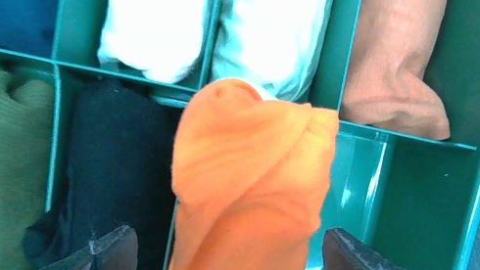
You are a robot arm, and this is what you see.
Which is closer to the hand's fingertips, the green divided bin seen at (x=409, y=181) or the cloth seen at (x=254, y=143)? Format: JSON
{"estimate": "cloth"}
